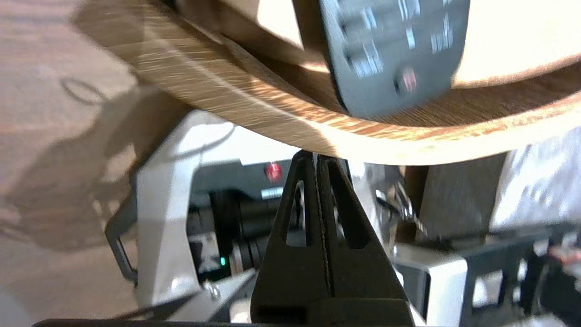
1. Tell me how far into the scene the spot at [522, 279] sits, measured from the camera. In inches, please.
about 15.3 inches
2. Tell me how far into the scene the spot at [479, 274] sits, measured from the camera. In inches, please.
about 14.0 inches
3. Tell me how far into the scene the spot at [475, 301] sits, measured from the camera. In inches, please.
about 14.7 inches
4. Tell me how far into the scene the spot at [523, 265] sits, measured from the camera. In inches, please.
about 15.0 inches
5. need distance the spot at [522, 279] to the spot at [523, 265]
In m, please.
about 0.025 meters
